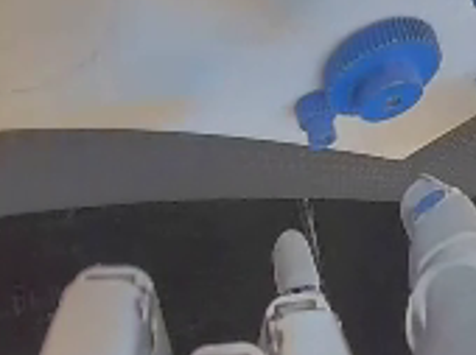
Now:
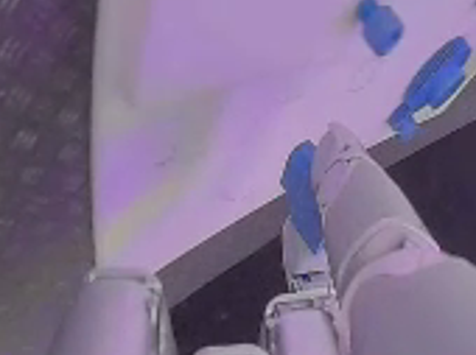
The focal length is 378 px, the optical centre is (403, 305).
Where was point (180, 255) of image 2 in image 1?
out of view
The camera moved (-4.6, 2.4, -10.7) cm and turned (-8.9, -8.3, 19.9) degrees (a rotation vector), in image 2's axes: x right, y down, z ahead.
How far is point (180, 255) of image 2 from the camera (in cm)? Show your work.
In image 1: out of view, so can't triangulate
Depth by eye ≈ 19.4 cm
